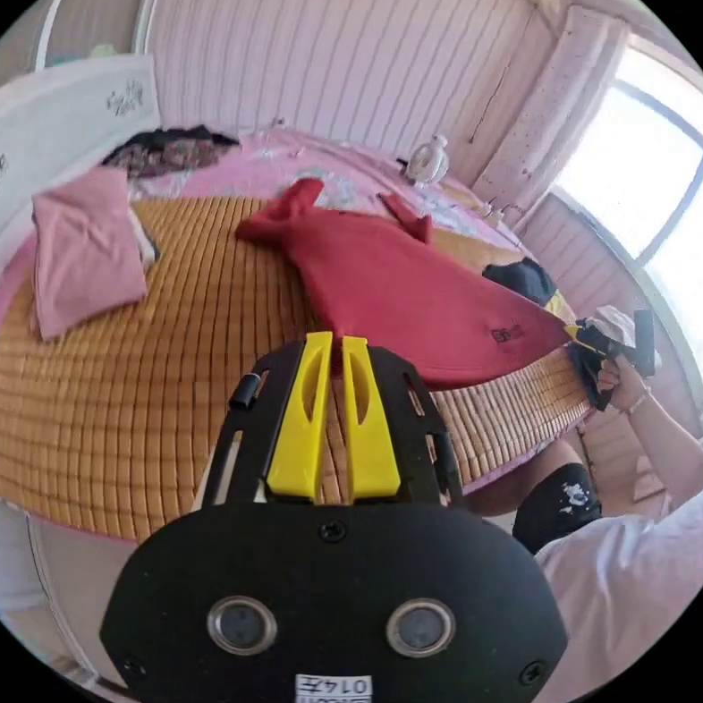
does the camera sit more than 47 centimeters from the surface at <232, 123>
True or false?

True

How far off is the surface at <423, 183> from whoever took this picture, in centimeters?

~110.8 centimeters

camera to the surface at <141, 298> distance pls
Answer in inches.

~14.7 inches

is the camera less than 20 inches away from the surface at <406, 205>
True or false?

False

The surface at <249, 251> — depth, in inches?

~20.5 inches

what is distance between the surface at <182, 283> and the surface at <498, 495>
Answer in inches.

~36.8 inches

